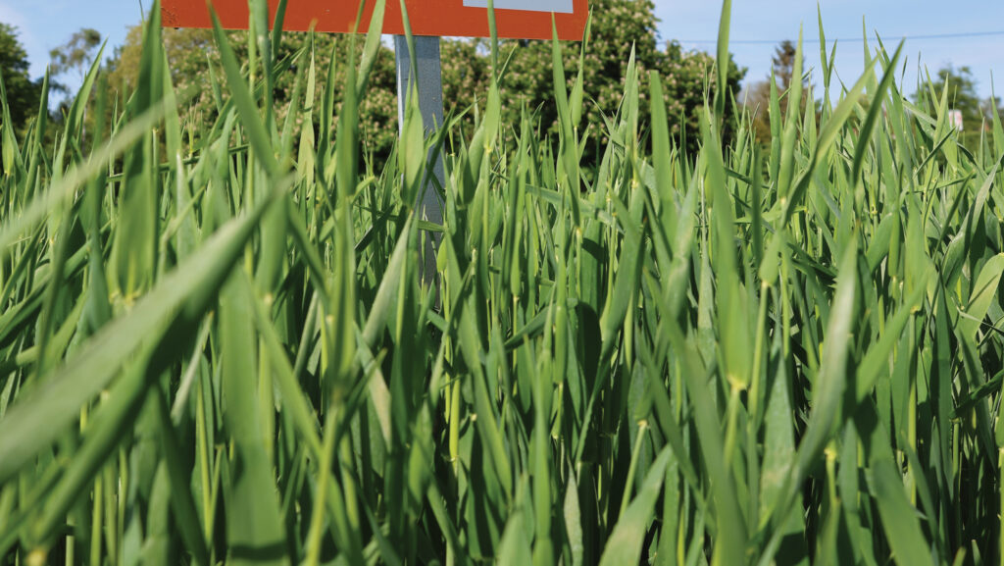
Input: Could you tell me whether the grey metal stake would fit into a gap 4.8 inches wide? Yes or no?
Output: Yes.
